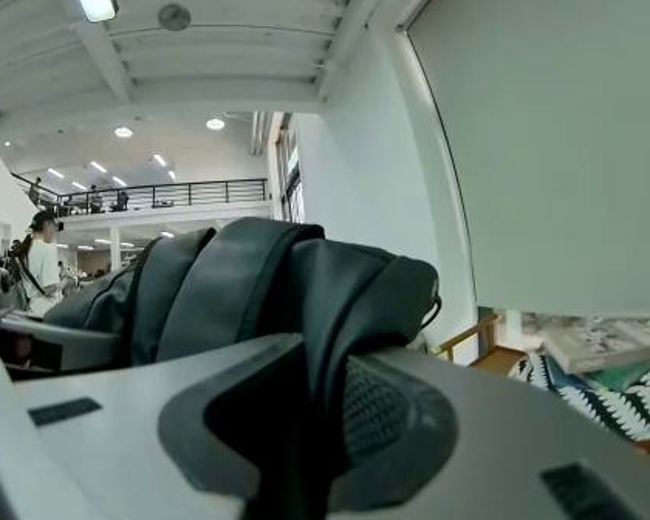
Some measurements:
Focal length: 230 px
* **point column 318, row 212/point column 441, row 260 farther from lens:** point column 318, row 212
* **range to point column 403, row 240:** 1.35 metres
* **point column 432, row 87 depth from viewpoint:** 1.09 metres
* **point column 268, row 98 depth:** 1.86 metres
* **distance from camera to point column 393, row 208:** 1.38 metres
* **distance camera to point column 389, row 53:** 1.06 metres
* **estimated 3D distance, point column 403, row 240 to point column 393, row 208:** 0.21 metres
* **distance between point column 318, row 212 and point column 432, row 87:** 1.87 metres
